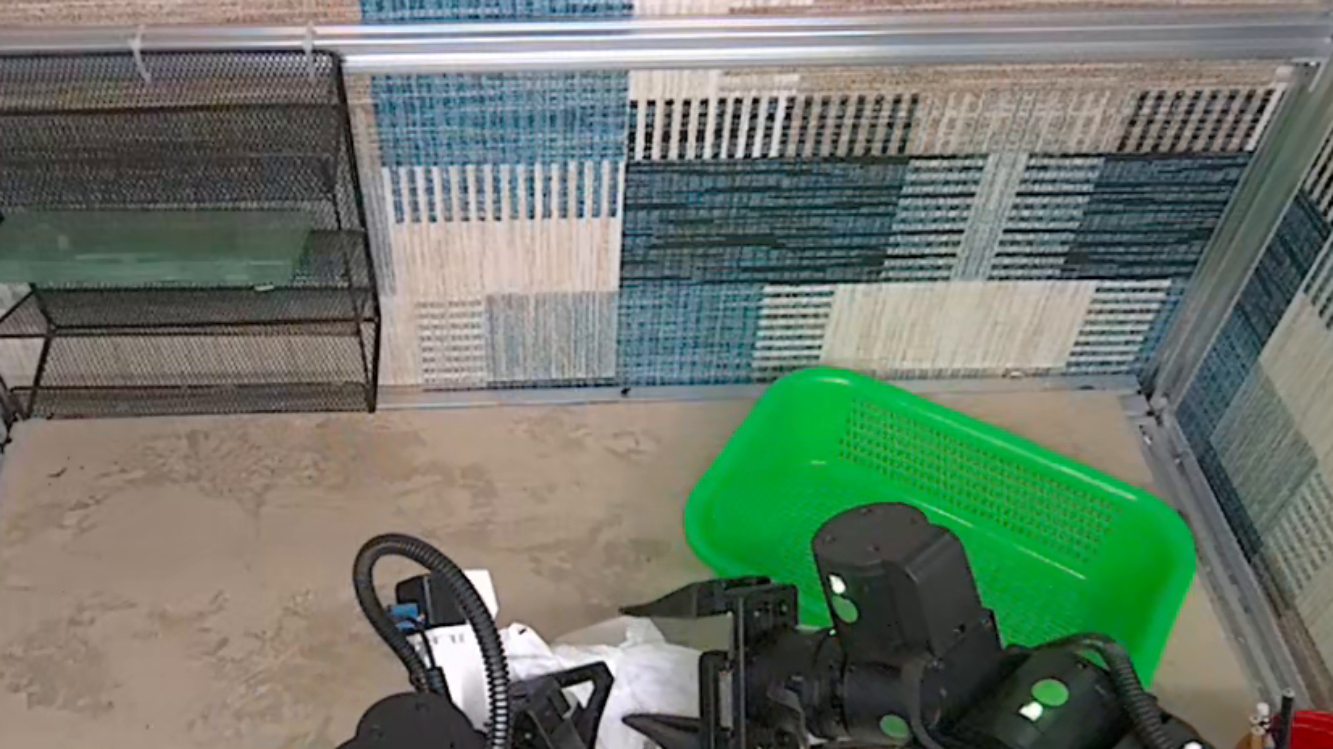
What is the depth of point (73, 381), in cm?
124.0
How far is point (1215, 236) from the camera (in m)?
1.127
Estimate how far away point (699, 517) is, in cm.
103.7
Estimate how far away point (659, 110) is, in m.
1.036
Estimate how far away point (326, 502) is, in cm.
115.0
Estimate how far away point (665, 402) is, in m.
1.244
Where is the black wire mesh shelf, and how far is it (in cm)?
(152, 231), 108.9 cm
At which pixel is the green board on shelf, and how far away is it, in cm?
(120, 247), 97.7 cm
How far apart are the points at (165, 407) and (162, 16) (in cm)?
41.9
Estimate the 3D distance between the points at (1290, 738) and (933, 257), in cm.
53.1
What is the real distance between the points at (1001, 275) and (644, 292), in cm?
34.4
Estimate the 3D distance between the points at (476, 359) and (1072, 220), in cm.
57.9
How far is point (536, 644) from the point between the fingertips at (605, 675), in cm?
4.9
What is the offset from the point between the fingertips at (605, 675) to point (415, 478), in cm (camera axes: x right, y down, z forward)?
-15.8, -13.2, 42.9
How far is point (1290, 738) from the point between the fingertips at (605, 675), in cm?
48.6
